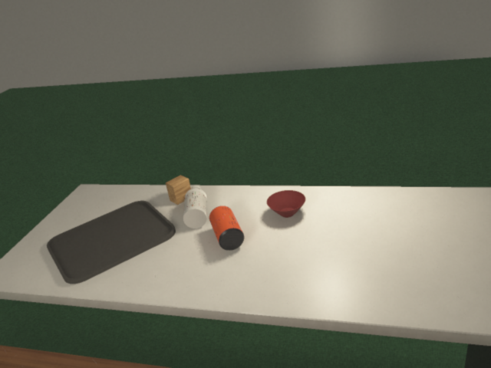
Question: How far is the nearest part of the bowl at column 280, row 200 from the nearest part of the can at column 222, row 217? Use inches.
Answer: 3.7 inches

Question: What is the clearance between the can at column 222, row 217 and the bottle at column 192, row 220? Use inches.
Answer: 0.6 inches

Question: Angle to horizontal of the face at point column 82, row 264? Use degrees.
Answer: 0 deg

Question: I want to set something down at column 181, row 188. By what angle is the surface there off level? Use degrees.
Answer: 89 deg

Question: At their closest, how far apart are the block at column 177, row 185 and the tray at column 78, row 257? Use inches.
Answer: 2.3 inches

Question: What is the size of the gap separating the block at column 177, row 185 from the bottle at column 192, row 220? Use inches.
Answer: 0.5 inches

